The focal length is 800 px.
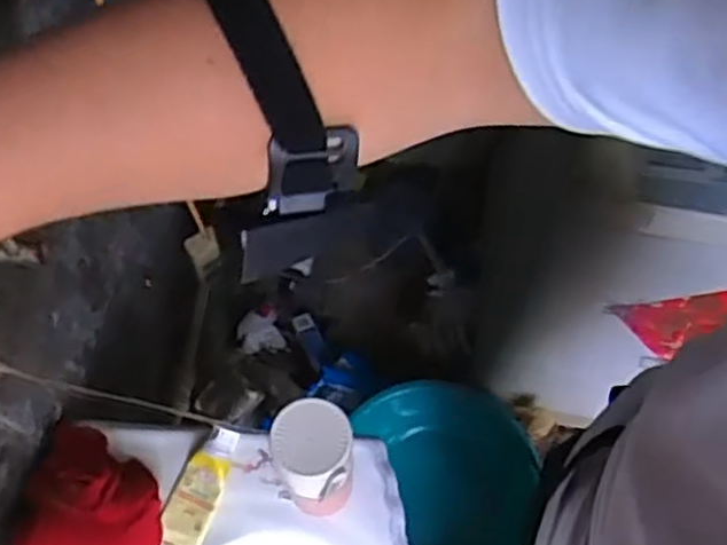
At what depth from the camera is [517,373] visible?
1669 millimetres

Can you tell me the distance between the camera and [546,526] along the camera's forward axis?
57.0 centimetres

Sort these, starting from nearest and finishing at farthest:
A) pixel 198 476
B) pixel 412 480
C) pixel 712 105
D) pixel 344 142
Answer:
pixel 712 105 < pixel 344 142 < pixel 198 476 < pixel 412 480

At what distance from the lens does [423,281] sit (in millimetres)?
1640

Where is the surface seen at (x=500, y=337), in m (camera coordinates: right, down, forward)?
(0.285, 0.135, 1.671)

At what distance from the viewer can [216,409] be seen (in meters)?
1.201

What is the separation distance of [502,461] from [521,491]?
0.232ft

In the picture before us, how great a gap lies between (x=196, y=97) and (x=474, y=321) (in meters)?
1.422

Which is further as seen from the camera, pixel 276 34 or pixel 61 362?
pixel 61 362

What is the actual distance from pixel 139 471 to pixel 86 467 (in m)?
0.056

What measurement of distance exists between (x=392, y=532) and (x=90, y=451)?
30.4 cm

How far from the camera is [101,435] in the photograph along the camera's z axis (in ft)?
2.671

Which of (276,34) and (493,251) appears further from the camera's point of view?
(493,251)

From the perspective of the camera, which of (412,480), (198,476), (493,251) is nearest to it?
(198,476)

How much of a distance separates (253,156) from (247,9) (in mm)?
53

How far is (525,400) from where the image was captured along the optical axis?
142.5 centimetres

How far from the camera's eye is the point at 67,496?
710 millimetres

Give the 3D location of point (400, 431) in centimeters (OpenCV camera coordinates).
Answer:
(6.7, 28.4, 143.7)

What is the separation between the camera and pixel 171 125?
282 mm

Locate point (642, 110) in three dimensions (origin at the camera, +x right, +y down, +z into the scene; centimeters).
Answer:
(10.2, -5.9, 29.3)

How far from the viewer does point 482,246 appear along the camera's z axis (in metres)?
1.634

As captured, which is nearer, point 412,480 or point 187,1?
point 187,1
